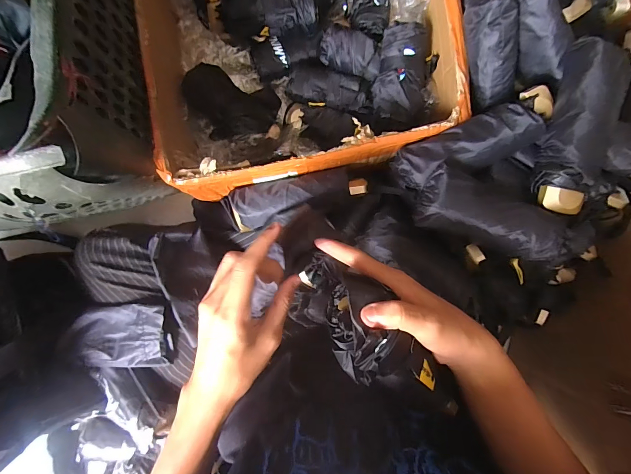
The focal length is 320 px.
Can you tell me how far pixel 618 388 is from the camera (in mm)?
360

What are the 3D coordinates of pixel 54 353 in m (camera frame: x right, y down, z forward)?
(-0.342, 0.153, 0.423)

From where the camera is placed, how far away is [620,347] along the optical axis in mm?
368

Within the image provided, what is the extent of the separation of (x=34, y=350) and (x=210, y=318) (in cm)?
32.0

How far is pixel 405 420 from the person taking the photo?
31.7 centimetres

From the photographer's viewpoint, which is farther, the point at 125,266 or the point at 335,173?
the point at 125,266

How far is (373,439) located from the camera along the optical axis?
296mm

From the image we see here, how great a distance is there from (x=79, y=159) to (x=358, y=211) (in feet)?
1.021

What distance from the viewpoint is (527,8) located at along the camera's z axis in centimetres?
35.1

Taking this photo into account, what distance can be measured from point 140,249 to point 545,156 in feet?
1.673

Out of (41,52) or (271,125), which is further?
(271,125)

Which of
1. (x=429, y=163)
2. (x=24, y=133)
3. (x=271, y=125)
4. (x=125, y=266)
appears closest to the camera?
(x=24, y=133)

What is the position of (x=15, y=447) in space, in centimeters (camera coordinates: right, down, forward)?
(-34.8, 24.5, 37.6)

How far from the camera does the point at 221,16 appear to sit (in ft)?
1.603

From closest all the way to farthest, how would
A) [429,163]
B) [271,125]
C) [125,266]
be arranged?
[429,163], [125,266], [271,125]

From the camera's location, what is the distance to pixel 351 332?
0.774 ft

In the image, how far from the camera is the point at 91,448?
470 mm

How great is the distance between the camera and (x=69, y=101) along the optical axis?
0.276 m

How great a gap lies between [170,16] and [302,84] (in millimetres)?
235

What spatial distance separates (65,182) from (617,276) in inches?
23.56

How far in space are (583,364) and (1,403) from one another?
689 mm

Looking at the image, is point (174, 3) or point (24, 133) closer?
point (24, 133)

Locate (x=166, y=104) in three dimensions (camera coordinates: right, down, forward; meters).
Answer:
(-0.190, -0.169, 0.414)
